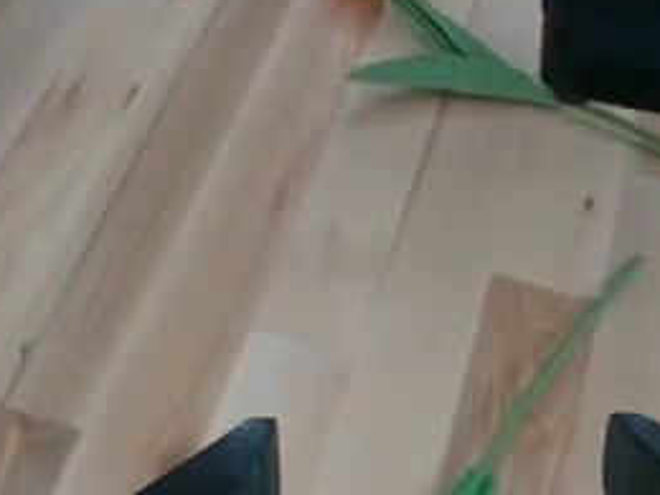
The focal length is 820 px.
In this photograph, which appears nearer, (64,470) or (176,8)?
(64,470)

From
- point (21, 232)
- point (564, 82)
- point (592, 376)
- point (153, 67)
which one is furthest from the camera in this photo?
point (153, 67)

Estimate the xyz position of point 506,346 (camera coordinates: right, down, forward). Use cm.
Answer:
(7.1, 4.0, 32.6)

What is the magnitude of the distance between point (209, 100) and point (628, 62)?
0.206 m

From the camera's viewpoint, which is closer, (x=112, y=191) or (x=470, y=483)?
(x=470, y=483)

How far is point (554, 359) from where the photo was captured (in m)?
0.323

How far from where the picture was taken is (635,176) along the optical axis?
14.73 inches

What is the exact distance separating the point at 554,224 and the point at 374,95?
0.106m

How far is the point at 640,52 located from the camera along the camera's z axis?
0.813 feet

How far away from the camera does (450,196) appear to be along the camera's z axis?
366 mm

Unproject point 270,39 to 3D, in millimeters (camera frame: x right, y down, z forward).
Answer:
(-28, -102, 415)

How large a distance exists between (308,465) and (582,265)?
0.478 feet

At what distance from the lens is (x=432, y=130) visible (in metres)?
0.386

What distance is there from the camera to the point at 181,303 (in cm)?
33.5

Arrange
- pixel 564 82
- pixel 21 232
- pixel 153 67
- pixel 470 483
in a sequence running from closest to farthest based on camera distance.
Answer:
pixel 564 82 < pixel 470 483 < pixel 21 232 < pixel 153 67

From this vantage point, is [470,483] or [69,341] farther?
[69,341]

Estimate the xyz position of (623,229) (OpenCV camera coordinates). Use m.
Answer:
(0.130, -0.008, 0.358)

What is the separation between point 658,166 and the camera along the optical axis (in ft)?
1.238

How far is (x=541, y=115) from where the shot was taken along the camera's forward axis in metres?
0.392

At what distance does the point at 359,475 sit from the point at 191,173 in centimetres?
15.4

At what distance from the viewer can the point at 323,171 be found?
0.372 metres

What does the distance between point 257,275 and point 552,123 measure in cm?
16.0

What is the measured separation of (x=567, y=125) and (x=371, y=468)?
19.2 cm
